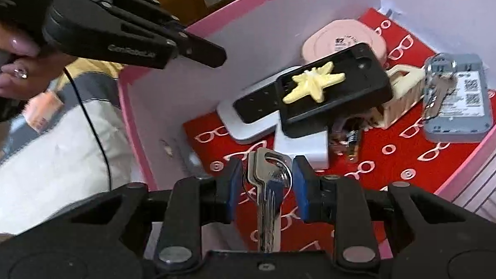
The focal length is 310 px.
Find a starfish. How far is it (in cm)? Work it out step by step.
Pixel: (315, 79)
Edge pixels: (283, 98), (345, 74)
Apparent size = √((345 - 283)² + (98 - 74)²) = 66 px
Real size ≈ 5.3 cm
Distance = focal length × real size / apparent size = 310 × 5.3 / 66 = 24.9 cm
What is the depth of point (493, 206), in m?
0.193
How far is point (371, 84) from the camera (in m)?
0.224
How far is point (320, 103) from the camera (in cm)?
23.3
